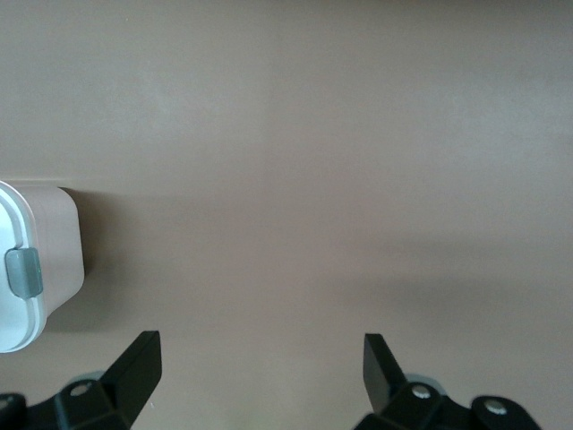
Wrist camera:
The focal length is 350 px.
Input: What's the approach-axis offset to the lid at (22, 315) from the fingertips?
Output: 0.279 m.
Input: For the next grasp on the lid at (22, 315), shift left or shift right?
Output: Left.
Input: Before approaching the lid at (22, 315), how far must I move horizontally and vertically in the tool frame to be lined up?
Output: Left: 0.335 m / down: 0.103 m.
